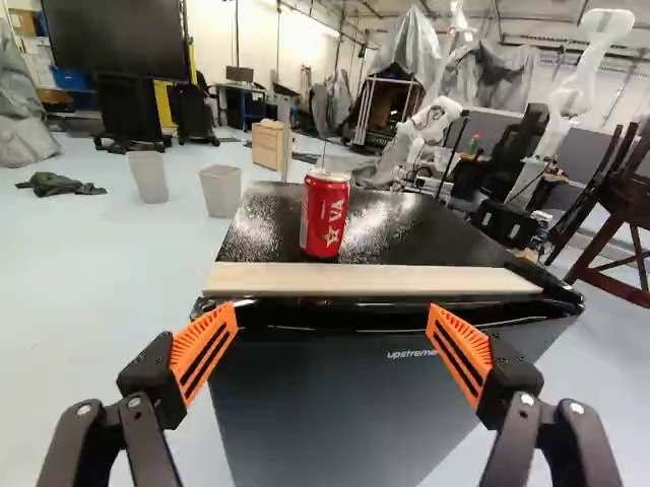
distance from camera to the pale wooden strip seen at (376, 278), in millimetres?
305mm.

Where along the depth axis is the fridge door seen at (325, 405), counting from the camera, in millimetres?
322mm.

Give the true size of the red can seen at (325, 212) along its longest axis. (Unit: millimetres)
112mm.

Planning a pinch grasp: is the red can seen at (325, 212) narrower than the 30mm finger gap?
No.

Can you tell how far the red can seen at (325, 212) is from the camera, in millimetres?
302mm.

